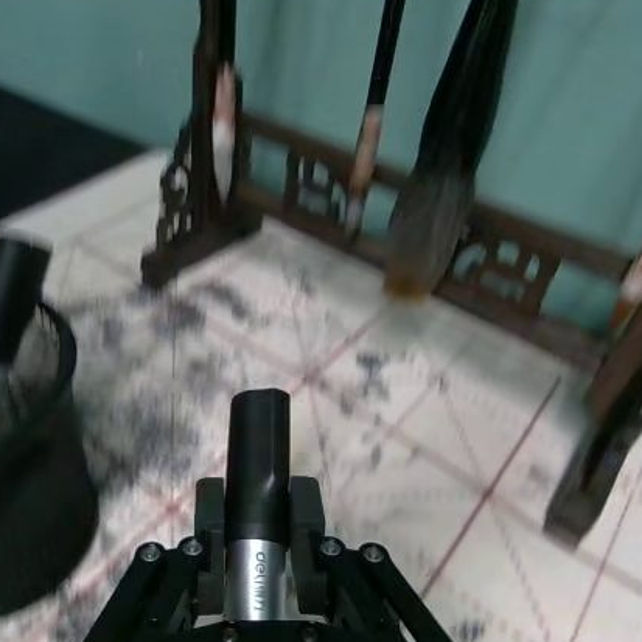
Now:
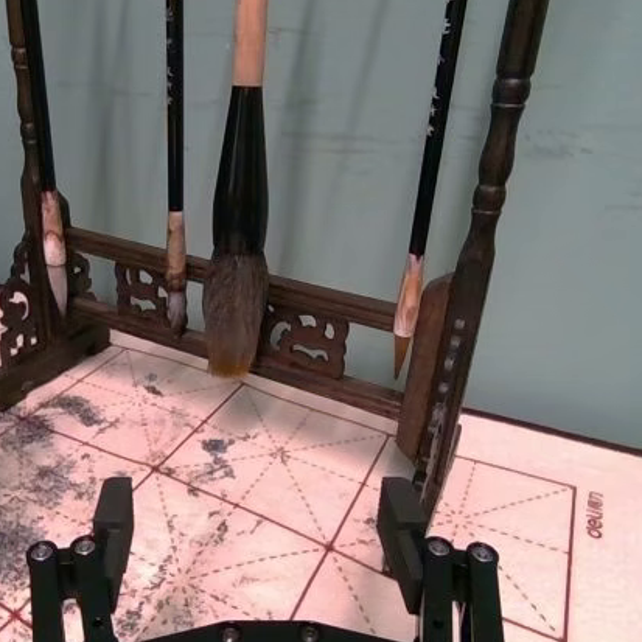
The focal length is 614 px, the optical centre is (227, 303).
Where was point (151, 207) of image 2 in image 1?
[325, 78]
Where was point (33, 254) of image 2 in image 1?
[199, 133]
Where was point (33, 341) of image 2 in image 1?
[188, 220]
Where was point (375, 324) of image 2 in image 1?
[596, 267]
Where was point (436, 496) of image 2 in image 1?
[619, 465]
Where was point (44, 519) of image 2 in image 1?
[198, 414]
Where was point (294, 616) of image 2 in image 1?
[448, 560]
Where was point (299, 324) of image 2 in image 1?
[496, 254]
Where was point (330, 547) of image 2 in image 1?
[488, 495]
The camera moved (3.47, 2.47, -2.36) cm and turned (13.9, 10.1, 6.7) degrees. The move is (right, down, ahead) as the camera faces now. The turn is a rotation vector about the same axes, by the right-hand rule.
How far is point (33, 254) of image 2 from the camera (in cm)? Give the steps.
Same point in image 1: (199, 133)
Lens distortion: small
With the camera's turn undone = (199, 133) rotated by (-13.9, -10.1, -6.7) degrees = (80, 294)
Parallax in x = 80 - 33 = 47 px
Pixels from centre = 80 - 227 = -147 px
Depth = (focal length * move right - pixels from centre * move ahead) / parallax = (614 * 3.47 - (-147) * (-2.36)) / 47 = (2130.58 - 346.92) / 47 = 1783.66 / 47 = 38.0 cm
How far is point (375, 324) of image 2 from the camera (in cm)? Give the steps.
Same point in image 1: (596, 267)
Lens distortion: small
With the camera's turn undone = (596, 267) rotated by (-13.9, -10.1, -6.7) degrees = (466, 380)
Parallax in x = 466 - 375 = 91 px
Pixels from centre = 466 - 227 = 239 px
Depth = (focal length * move right - pixels from centre * move ahead) / parallax = (614 * 3.47 - 239 * (-2.36)) / 91 = (2130.58 - (-564.04)) / 91 = 2694.62 / 91 = 29.6 cm
